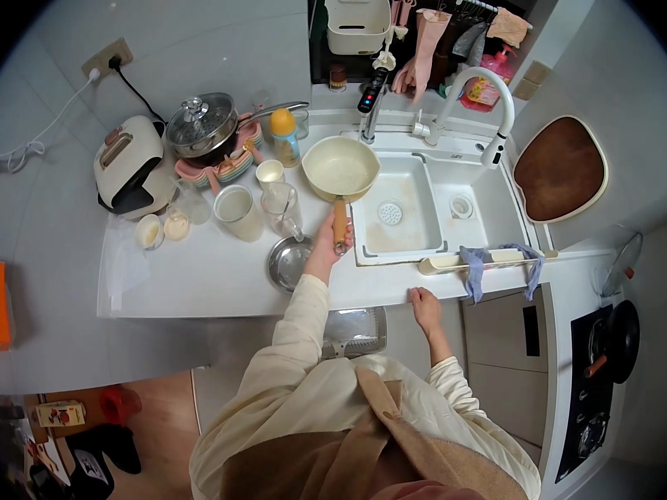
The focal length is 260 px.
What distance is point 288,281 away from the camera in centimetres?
60.1

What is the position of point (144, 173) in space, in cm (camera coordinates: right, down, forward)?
(-47.3, -20.1, 49.4)

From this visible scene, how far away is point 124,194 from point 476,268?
0.911 meters

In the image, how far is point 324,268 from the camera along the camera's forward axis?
0.488 metres

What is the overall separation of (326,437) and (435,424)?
134 mm

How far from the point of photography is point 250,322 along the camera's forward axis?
4.646 feet

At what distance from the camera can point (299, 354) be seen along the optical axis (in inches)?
14.91

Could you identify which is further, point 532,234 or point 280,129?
point 532,234

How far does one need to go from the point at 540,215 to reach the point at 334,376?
0.803 m

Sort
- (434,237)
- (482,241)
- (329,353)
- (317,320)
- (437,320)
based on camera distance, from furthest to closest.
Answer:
(482,241), (434,237), (329,353), (437,320), (317,320)

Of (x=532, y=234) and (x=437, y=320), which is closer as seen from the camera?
(x=437, y=320)

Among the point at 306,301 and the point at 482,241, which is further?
the point at 482,241

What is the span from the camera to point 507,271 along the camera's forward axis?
0.635 meters

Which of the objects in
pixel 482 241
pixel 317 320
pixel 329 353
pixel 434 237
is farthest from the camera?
pixel 482 241

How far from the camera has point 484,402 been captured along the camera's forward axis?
45.10 inches

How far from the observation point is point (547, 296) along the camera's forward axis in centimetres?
62.9

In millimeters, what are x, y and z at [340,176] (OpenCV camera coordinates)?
(19, -204, 692)

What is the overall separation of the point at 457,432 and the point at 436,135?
781 millimetres

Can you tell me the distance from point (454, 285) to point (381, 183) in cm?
40.7

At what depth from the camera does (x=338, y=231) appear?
528mm

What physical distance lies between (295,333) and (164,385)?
1.288 meters

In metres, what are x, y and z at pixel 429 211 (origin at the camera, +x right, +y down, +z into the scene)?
(0.311, -0.129, 0.793)

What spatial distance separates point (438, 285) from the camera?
609 mm
